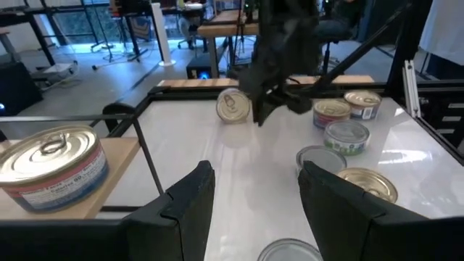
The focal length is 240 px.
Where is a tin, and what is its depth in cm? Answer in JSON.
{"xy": [233, 106], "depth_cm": 60.7}
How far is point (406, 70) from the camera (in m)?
0.609
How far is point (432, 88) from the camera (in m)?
0.648
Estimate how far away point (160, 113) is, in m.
0.693
